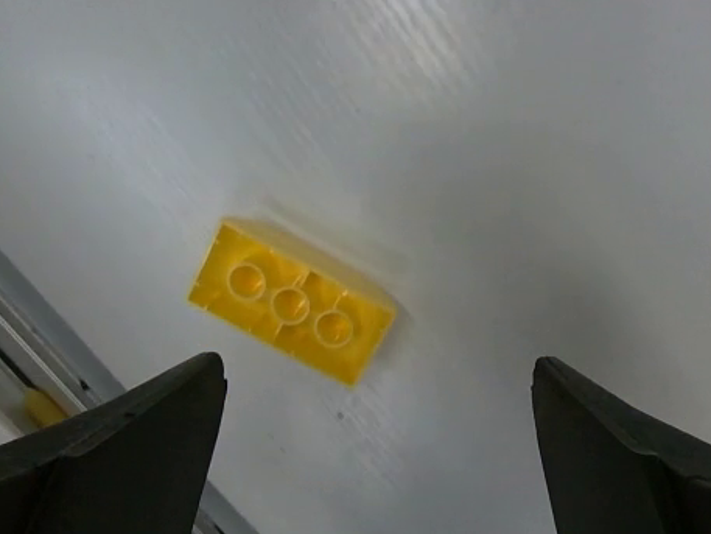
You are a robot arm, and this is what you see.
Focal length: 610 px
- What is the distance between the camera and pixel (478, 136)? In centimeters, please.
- 20.5 cm
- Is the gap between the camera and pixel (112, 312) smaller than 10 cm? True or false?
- False
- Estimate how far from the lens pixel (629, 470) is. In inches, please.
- 3.3 in
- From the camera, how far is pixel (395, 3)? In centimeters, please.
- 20.0 cm
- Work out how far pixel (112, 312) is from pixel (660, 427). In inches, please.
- 7.8 in
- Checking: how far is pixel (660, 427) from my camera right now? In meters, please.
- 0.093 m
